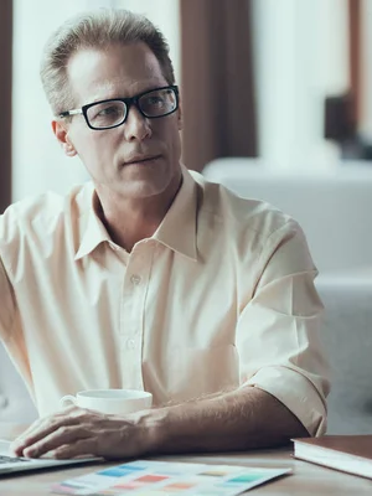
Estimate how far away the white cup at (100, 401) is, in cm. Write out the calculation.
Endpoints: (60, 401), (152, 401)
True span ≈ 9.7 cm
Span in pixels = 152 - 60 = 92 px
Focal length ≈ 2240 px
Depth = focal length · true span / span in pixels = 2240 · 9.7 / 92 = 236.2 cm
